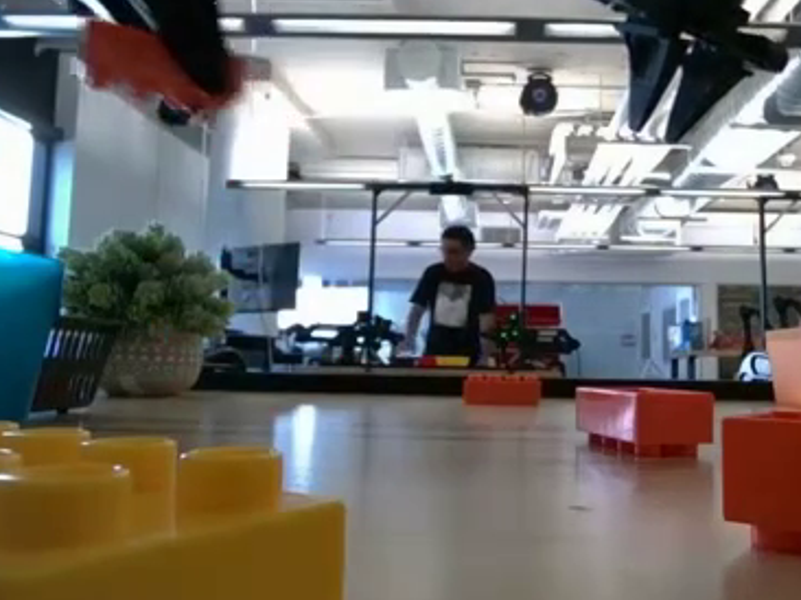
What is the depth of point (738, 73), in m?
0.542
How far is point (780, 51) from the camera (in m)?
0.554
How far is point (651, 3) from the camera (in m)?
0.466
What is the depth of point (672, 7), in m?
0.478
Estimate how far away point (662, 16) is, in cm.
47.6
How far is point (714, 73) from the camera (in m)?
0.547
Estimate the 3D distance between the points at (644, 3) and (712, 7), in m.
0.068
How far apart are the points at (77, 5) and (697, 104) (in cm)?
41.5
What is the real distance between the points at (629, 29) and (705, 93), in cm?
8.3
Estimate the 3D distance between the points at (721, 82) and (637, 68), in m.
0.066
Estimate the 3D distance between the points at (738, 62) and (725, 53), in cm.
1.7
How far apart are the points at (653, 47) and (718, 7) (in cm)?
5.1
